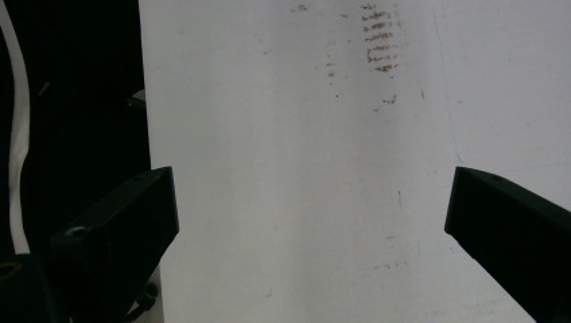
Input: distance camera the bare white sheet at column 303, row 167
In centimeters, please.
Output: About 28.8 cm.
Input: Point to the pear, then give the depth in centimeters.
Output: Not visible.
